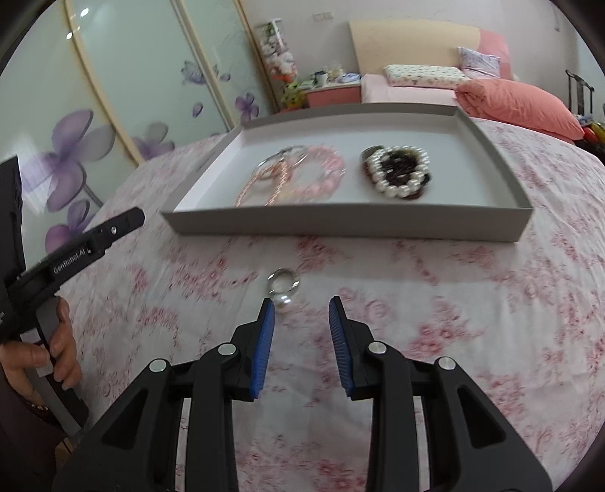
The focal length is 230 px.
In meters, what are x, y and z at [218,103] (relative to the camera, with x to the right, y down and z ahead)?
(-0.576, -0.980, 1.315)

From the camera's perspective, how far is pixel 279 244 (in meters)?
0.184

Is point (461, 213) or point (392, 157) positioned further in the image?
point (392, 157)

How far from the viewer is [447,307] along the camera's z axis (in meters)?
0.117

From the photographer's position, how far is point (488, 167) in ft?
0.546

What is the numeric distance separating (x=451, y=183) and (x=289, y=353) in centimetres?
19.5

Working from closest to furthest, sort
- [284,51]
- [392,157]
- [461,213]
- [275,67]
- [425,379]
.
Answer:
[425,379]
[461,213]
[392,157]
[284,51]
[275,67]

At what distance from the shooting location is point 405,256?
147 millimetres

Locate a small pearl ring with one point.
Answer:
[283,285]

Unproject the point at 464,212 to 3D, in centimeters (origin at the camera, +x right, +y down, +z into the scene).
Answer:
(10.1, -2.1, 11.9)

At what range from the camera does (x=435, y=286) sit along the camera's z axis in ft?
0.419

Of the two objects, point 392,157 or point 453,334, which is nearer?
point 453,334

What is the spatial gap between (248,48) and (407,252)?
7.547 feet

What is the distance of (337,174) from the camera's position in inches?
8.14

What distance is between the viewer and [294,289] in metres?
0.154

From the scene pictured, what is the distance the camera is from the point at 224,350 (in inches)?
2.93

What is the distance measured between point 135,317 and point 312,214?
7.38 inches

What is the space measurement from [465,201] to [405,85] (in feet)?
5.412
